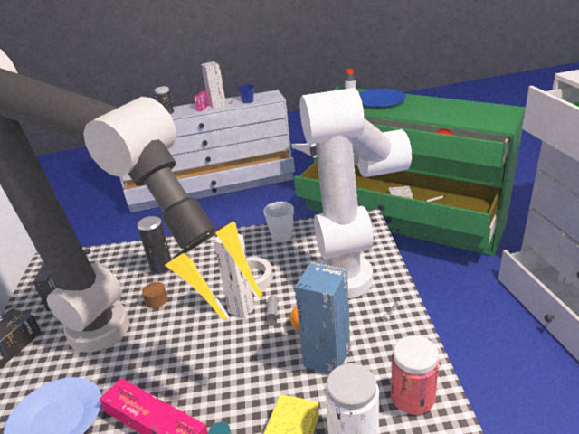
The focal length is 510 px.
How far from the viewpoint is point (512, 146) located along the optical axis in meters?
1.829

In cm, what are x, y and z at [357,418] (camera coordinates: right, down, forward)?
(9.7, 28.6, 71.8)

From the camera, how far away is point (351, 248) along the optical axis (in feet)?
3.380

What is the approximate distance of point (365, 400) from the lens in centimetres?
70.8

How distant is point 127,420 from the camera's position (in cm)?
86.4

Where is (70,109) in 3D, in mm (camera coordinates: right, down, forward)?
(-324, -159, 777)

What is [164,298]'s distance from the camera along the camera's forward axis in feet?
3.684

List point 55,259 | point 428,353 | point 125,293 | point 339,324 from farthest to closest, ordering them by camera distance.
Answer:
point 125,293 > point 55,259 > point 339,324 > point 428,353

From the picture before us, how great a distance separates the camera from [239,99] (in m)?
2.614

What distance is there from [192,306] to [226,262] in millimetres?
178

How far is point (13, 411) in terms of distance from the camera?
904mm

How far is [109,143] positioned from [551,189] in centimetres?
146.5

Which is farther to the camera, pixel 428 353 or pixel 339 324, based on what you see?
pixel 339 324

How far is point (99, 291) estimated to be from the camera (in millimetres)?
1001

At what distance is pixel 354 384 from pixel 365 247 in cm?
36.2

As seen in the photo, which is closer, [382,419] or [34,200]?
[382,419]

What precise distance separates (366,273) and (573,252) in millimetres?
940

